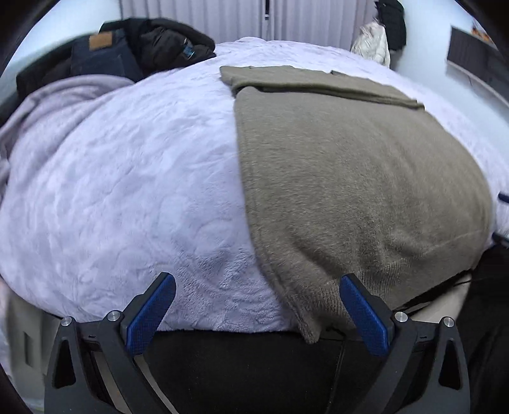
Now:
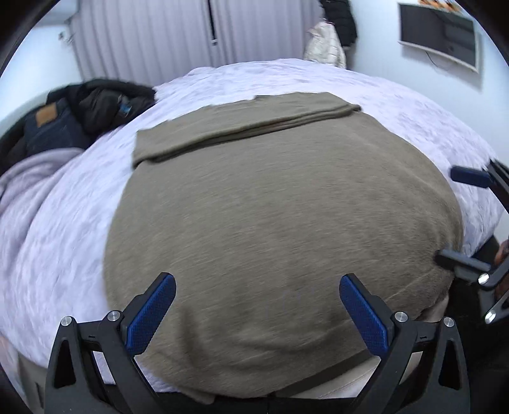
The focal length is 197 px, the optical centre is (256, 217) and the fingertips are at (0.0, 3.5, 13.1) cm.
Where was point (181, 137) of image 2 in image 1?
[281, 79]
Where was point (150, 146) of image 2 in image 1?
[249, 78]
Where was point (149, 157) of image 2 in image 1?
[254, 85]
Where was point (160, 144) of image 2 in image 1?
[259, 79]
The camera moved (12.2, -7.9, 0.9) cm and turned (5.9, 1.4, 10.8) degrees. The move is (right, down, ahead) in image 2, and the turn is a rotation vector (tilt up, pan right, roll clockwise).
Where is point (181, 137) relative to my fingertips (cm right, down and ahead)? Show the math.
In image 1: (281, 79)
Lens distortion: too large to triangulate
Estimated depth: about 28.0 cm
Right of the camera: about -11.9 cm
Down from the camera: about -12.9 cm
Offset = (right, down, depth) - fingertips = (-11.9, -12.9, 28.0) - (0.0, 3.5, 13.1) = (-11.9, -16.4, 14.9) cm
Would closing now pinch that exact spot? no
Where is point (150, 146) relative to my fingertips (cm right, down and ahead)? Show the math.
In image 1: (249, 78)
Lens distortion: too large to triangulate
Estimated depth: about 27.3 cm
Right of the camera: about -17.2 cm
Down from the camera: about -11.5 cm
Offset = (right, down, depth) - fingertips = (-17.2, -11.5, 27.3) - (0.0, 3.5, 13.1) = (-17.2, -15.0, 14.2) cm
Would closing now pinch that exact spot? no
